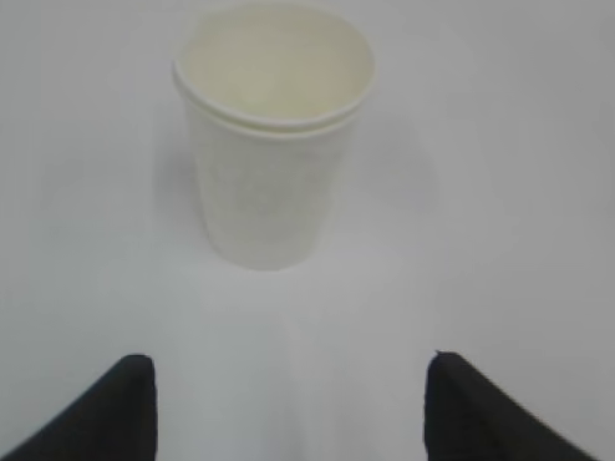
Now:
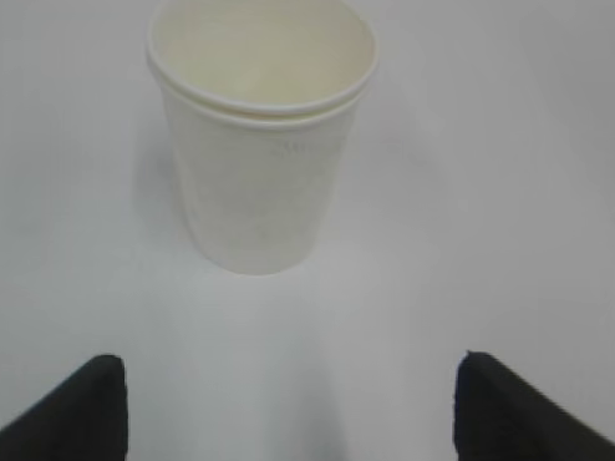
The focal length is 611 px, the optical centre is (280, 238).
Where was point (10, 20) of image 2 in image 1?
[39, 33]
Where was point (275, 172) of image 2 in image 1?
[285, 178]
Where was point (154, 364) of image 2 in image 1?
[175, 350]
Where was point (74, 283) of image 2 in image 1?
[102, 277]
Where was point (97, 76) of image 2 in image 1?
[120, 86]
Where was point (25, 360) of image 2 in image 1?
[59, 345]
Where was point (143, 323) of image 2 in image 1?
[165, 314]
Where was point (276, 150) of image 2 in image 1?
[287, 159]
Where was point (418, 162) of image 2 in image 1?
[419, 168]
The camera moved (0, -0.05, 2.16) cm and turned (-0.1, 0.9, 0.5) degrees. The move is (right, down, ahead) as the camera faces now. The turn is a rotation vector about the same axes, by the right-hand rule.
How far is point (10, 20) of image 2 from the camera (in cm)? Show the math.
In image 1: (39, 33)
Lens distortion: small
Corrected for the turn = (39, 33) rotated by (0.1, -0.9, -0.5) degrees = (26, 33)
Shift in x = 26 − 10 = 16 px
Pixels from centre = 26 − 280 = -254 px
Depth = (focal length × move right − pixels from centre × move ahead) ÷ shift = (611 × 0 − (-254) × 2.16) ÷ 16 = (0 − (-548.64)) ÷ 16 = 548.64 ÷ 16 = 34.3 cm
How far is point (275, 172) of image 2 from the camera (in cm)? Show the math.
In image 1: (285, 178)
Lens distortion: small
Corrected for the turn = (285, 178) rotated by (0.1, -0.9, -0.5) degrees = (275, 177)
Shift in y = 177 − 172 = 5 px, too small to triangulate
Depth ≈ 18.8 cm
